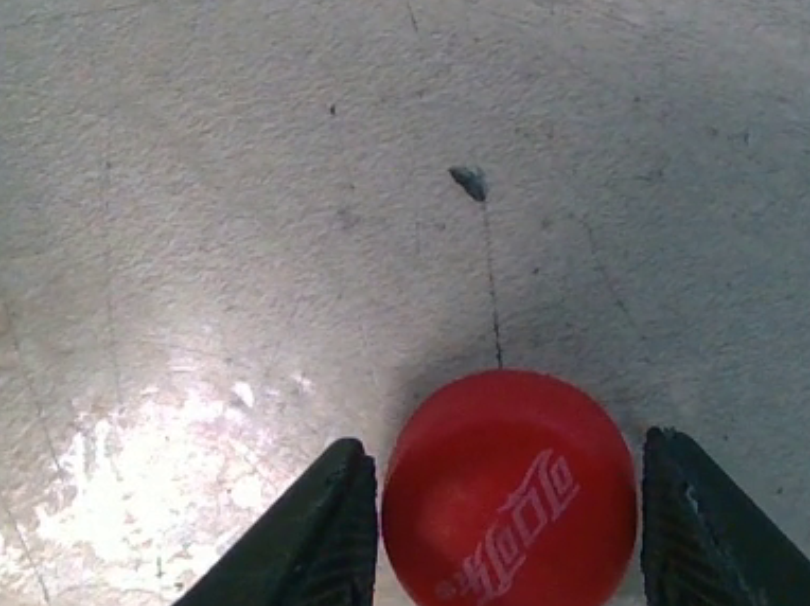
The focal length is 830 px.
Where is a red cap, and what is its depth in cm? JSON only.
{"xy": [509, 520], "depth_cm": 8.9}
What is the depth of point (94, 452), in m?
0.106
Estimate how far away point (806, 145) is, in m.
0.097
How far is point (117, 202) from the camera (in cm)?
10.3
